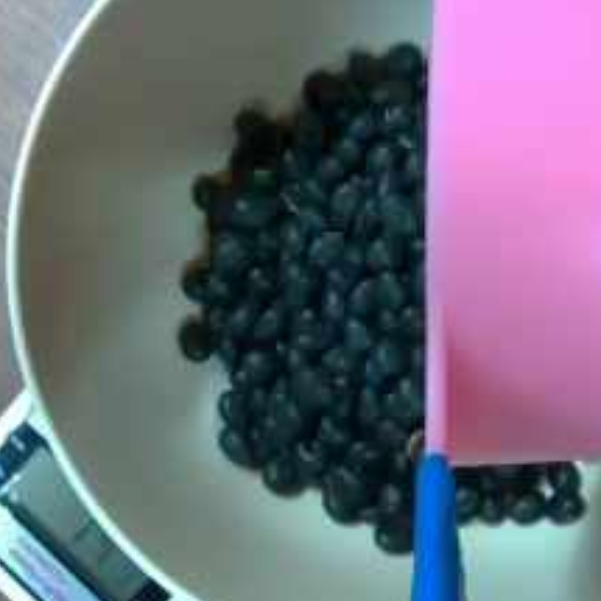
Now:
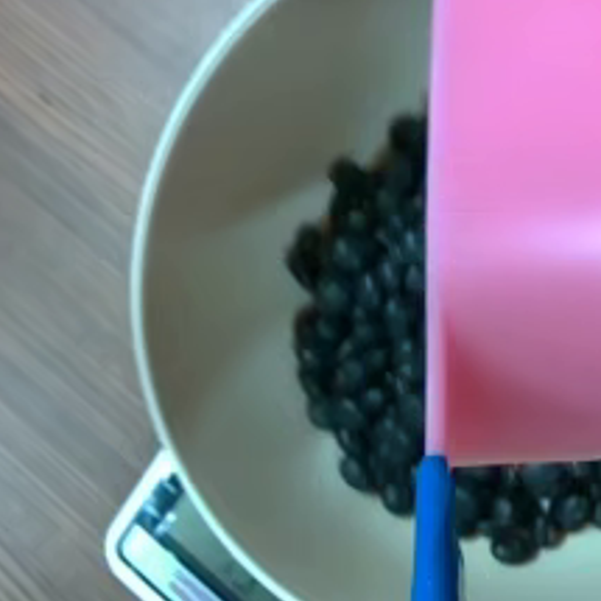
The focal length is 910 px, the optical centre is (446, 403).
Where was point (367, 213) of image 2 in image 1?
[273, 170]
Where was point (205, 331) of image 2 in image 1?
[85, 278]
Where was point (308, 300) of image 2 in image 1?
[201, 254]
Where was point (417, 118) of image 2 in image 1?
[337, 78]
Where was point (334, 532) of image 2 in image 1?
[211, 509]
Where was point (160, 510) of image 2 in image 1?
[5, 467]
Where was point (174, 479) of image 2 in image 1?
[30, 434]
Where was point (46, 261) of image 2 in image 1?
out of view
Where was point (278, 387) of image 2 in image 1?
[159, 346]
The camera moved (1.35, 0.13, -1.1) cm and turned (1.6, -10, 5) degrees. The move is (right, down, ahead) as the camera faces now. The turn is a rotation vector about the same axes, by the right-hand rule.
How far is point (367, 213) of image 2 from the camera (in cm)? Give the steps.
Same point in image 1: (273, 170)
Lens distortion: small
Corrected for the turn = (273, 170) rotated by (-1.6, 10, -5) degrees = (416, 210)
Parallax in x = 416 − 367 = 49 px
Pixels from centre = 416 − 446 = -30 px
Depth = (focal length × move right − pixels from centre × move ahead) / parallax = (910 × 1.35 − (-30) × (-1.1)) / 49 = (1228.5 − 33) / 49 = 1195.5 / 49 = 24.4 cm
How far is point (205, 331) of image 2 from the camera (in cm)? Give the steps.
Same point in image 1: (85, 278)
Lens distortion: small
Corrected for the turn = (85, 278) rotated by (-1.6, 10, -5) degrees = (251, 333)
Parallax in x = 251 − 205 = 46 px
Pixels from centre = 251 − 446 = -195 px
Depth = (focal length × move right − pixels from centre × move ahead) / parallax = (910 × 1.35 − (-195) × (-1.1)) / 46 = (1228.5 − 214.5) / 46 = 1014 / 46 = 22.0 cm
